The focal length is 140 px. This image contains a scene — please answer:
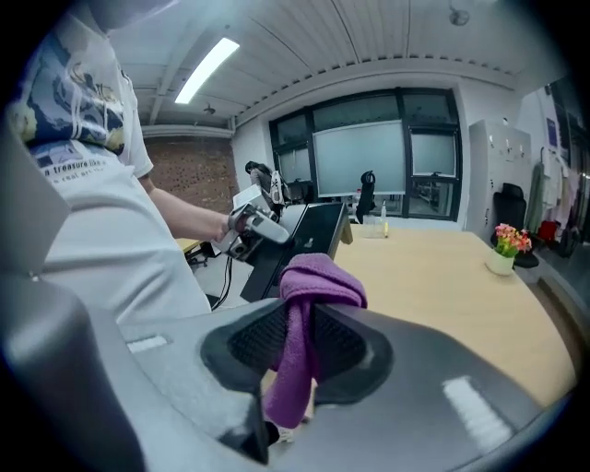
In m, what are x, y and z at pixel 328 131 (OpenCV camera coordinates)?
(0.523, -1.822, 2.133)

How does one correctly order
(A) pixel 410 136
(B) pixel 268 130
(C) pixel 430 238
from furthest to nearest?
(B) pixel 268 130
(A) pixel 410 136
(C) pixel 430 238

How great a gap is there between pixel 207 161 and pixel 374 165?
3261 mm

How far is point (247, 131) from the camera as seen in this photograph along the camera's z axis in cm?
256.0

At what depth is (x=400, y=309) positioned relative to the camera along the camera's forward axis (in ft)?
0.990

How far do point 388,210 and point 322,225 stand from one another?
8.353 feet

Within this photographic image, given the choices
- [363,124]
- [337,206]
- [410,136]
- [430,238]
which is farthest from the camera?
[363,124]

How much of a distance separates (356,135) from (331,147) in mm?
469

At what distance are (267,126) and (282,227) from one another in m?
3.268

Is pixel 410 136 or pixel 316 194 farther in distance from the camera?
pixel 316 194

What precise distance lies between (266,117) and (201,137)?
1.449 metres

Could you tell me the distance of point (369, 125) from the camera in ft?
5.876

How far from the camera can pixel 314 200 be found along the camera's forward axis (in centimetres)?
273.7

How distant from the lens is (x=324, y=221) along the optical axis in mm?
209

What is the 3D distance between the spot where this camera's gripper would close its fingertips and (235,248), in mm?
188

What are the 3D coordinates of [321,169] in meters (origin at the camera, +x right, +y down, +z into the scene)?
(0.414, -1.215, 2.463)

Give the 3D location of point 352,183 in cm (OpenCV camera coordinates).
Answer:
(93.7, -88.3, 229.5)

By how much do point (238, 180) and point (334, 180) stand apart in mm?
2296

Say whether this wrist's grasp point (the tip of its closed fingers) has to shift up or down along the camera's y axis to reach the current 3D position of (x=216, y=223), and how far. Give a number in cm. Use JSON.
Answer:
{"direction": "up", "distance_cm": 7.7}

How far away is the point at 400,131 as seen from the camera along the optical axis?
5.244 ft

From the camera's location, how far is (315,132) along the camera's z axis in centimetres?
224.5

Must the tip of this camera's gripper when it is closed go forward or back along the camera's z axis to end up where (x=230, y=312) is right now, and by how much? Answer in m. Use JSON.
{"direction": "back", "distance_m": 0.038}

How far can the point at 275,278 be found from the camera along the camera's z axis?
194 mm

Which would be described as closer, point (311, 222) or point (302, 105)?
point (311, 222)

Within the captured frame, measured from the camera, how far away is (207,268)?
6.479 feet

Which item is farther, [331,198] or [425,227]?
[331,198]

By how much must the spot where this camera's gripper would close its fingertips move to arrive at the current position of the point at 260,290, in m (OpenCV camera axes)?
(-0.049, 0.029, 0.085)
